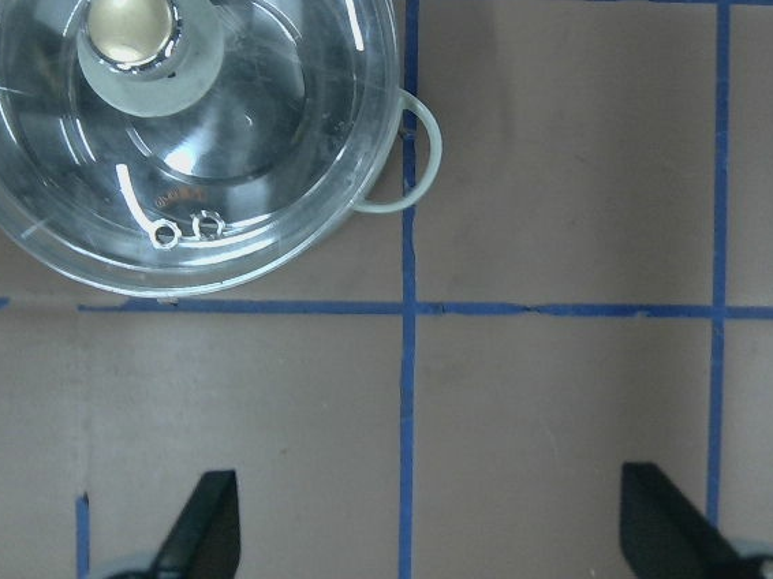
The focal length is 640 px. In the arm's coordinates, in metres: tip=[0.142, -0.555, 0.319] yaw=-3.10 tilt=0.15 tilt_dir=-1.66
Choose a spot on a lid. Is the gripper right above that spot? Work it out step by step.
Lid: at (171, 94)
Spot straight below the gripper: (388, 341)
Offset right in the picture ≈ -0.106 m
Offset up in the picture ≈ 0.140 m
Picture right, in the arm's axes = (cos(yaw), sin(yaw)) = (cos(-3.10), sin(-3.10)) = (-0.999, -0.042)
Picture up, in the arm's axes = (-sin(yaw), cos(yaw)) = (0.042, -0.999)
Move = offset right · picture right + offset up · picture up = -0.106 · (-0.999, -0.042) + 0.140 · (0.042, -0.999) = (0.112, -0.135) m
Goal = tip + move = (0.142, -0.555) + (0.112, -0.135) = (0.254, -0.690) m
Distance to move = √(0.112² + (-0.135)²) = 0.175 m
Lined up (within 0.02 m)? 0.175 ≥ 0.02, so no
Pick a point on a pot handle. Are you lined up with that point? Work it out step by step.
Pot handle: at (410, 104)
Spot straight below the gripper: (388, 341)
Offset right in the picture ≈ 0.012 m
Offset up in the picture ≈ 0.148 m
Picture right, in the arm's axes = (cos(yaw), sin(yaw)) = (cos(-3.10), sin(-3.10)) = (-0.999, -0.042)
Picture up, in the arm's axes = (-sin(yaw), cos(yaw)) = (0.042, -0.999)
Move = offset right · picture right + offset up · picture up = 0.012 · (-0.999, -0.042) + 0.148 · (0.042, -0.999) = (-0.006, -0.148) m
Goal = tip + move = (0.142, -0.555) + (-0.006, -0.148) = (0.136, -0.703) m
Distance to move = √((-0.006)² + (-0.148)²) = 0.148 m
Lined up (within 0.02 m)? 0.148 ≥ 0.02, so no
